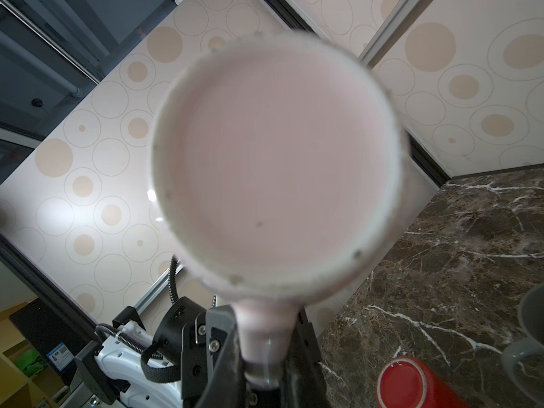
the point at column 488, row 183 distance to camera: 560 millimeters
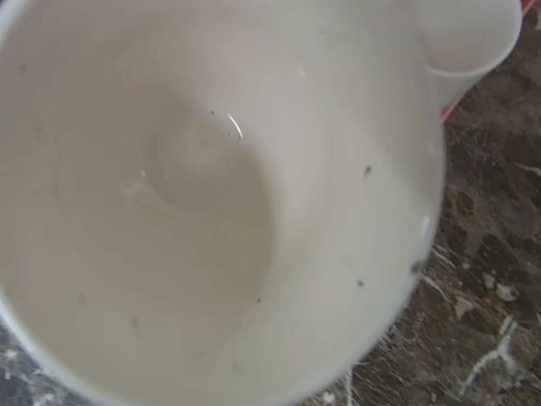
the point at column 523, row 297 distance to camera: 296 millimeters
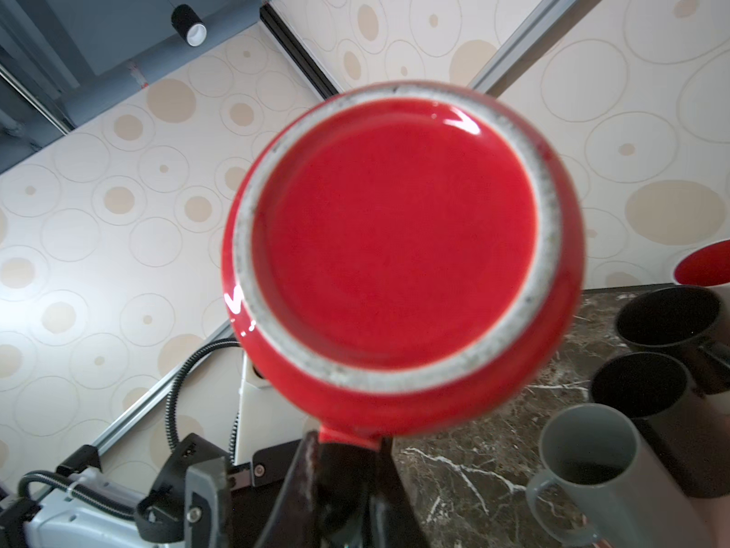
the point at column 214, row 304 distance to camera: 671 millimeters
